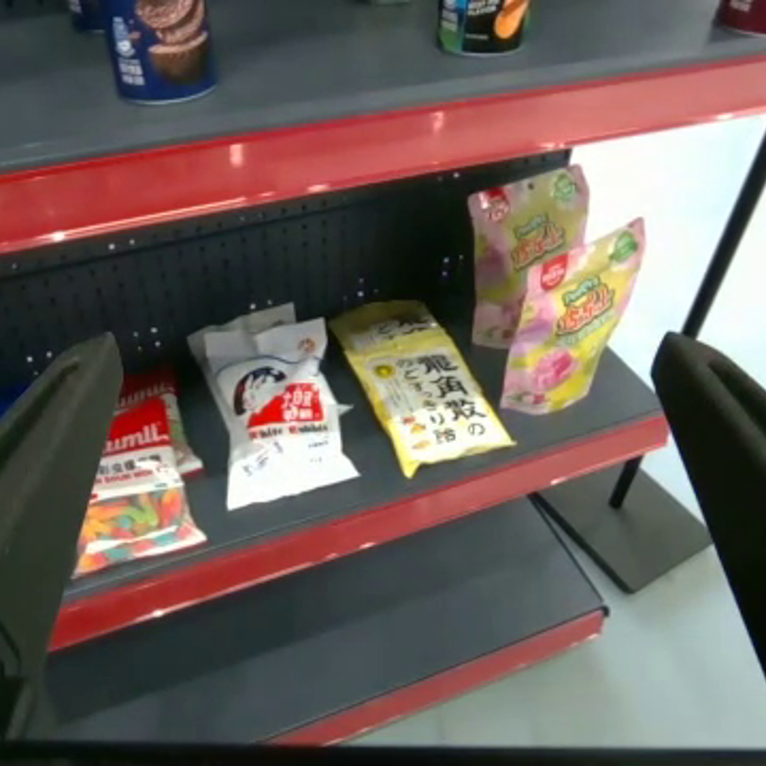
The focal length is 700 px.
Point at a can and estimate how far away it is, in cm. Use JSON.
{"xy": [150, 75], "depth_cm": 42.4}
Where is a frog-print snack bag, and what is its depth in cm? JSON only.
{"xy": [579, 286], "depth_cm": 74.7}
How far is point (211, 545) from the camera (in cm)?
70.0
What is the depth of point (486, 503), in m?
0.800
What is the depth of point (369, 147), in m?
0.432
